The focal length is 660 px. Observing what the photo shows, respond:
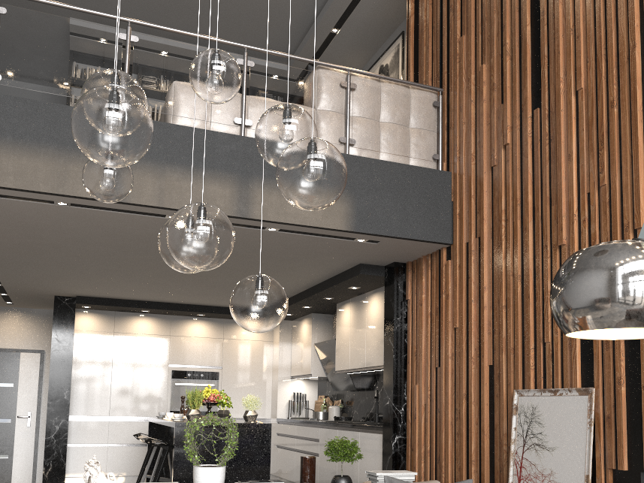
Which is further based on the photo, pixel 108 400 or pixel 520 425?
pixel 108 400

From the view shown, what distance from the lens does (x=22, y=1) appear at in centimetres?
825

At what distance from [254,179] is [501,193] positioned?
1.78 m

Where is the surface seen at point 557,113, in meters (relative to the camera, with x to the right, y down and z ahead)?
(1.50, -0.80, 4.30)

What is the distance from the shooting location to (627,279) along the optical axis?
140 centimetres

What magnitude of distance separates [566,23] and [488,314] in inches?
77.1

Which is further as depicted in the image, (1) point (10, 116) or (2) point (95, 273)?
(2) point (95, 273)

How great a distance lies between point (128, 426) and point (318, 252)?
4.48m

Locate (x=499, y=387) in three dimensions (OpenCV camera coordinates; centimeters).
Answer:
(125, 102, 452)

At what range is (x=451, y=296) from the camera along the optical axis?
5271 mm

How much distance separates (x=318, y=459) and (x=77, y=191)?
4.31m

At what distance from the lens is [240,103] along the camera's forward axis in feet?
16.7

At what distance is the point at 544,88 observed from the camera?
14.8ft

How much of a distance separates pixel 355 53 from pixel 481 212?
436 cm

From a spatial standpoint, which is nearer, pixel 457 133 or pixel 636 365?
pixel 636 365

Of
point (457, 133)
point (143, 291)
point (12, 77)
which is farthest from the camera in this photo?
point (143, 291)

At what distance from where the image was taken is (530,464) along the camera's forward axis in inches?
157

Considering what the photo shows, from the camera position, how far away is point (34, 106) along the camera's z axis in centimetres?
445

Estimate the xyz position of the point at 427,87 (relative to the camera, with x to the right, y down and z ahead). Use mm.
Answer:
(881, -1259, 5683)

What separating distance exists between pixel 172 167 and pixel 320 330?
4.37 meters

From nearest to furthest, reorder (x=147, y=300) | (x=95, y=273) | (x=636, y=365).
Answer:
(x=636, y=365)
(x=95, y=273)
(x=147, y=300)

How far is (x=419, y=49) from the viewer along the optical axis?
6356 millimetres

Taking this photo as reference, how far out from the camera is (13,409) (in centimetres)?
906
